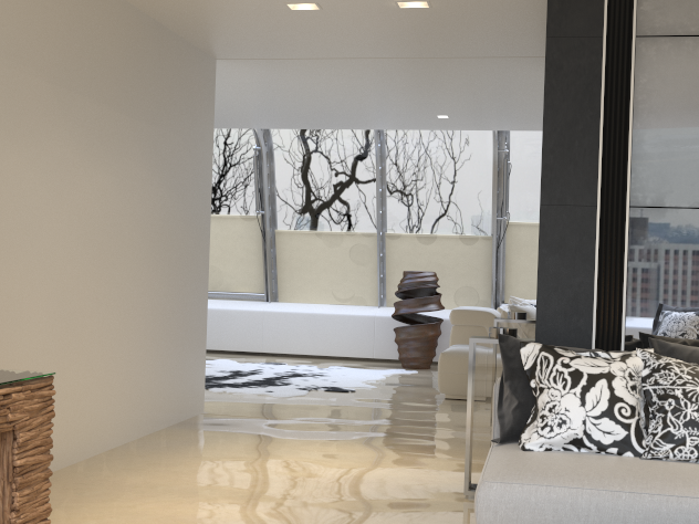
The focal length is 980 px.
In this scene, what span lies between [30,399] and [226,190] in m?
9.88

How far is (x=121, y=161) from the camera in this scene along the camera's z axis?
635cm

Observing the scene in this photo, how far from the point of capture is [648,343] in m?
5.02

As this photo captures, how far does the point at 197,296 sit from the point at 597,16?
4.01 m

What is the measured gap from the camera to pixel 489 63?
7834 mm

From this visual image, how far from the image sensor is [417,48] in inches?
291

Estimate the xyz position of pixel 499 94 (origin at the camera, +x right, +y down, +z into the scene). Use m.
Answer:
(1.40, -1.56, 9.15)

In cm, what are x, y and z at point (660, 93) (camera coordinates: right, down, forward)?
(159, -86, 503)

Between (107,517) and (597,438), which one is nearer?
(597,438)

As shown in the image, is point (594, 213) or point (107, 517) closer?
point (107, 517)

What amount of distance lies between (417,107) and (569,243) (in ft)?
17.0

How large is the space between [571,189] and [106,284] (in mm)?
2949

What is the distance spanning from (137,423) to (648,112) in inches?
155

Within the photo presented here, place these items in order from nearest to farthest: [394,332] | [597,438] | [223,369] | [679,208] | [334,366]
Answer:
[597,438] → [679,208] → [223,369] → [334,366] → [394,332]

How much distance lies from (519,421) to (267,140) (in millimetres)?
9170

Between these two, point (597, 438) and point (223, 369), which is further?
point (223, 369)

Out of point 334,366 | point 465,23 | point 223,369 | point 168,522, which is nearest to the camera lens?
point 168,522

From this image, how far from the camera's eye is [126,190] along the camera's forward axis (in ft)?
21.2

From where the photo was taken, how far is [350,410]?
27.7 ft

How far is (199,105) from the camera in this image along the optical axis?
772cm

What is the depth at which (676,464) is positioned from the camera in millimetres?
4035

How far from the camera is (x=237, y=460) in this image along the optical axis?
612 centimetres

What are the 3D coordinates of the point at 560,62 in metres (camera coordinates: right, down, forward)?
(1.10, -1.04, 5.13)
